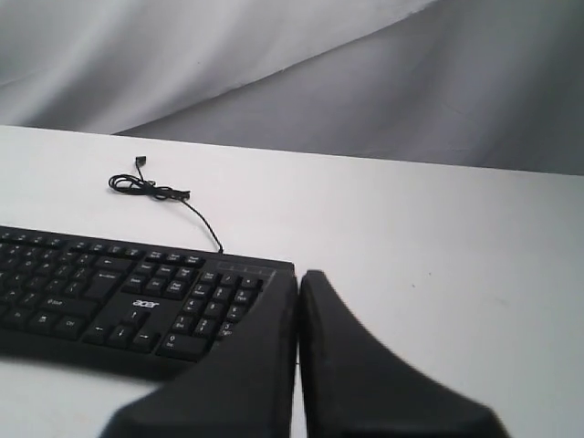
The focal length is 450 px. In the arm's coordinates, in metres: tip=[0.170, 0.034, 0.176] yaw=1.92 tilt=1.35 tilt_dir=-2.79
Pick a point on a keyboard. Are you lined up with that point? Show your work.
Keyboard: at (134, 309)
Spot straight below the gripper: below the image
Gap right in the image ~ -0.129 m
Gap up in the image ~ 0.184 m
Image right, in the arm's axes = (cos(yaw), sin(yaw)) = (cos(1.92), sin(1.92)) = (-0.342, 0.940)
Image up, in the arm's axes = (-sin(yaw), cos(yaw)) = (-0.940, -0.342)
Move = gap right * image right + gap up * image up = -0.129 * (-0.342, 0.940) + 0.184 * (-0.940, -0.342) = (-0.129, -0.184) m
New position = tip + move = (0.170, 0.034) + (-0.129, -0.184) = (0.041, -0.150) m
Length of the move = sqrt((-0.129)**2 + (-0.184)**2) = 0.225 m
Lined up (within 0.02 m)? 0.225 >= 0.02, so no
